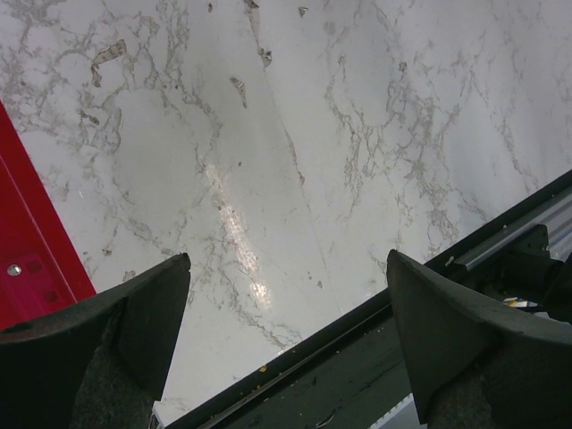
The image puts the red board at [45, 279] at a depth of 240 millimeters.
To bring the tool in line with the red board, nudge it left.
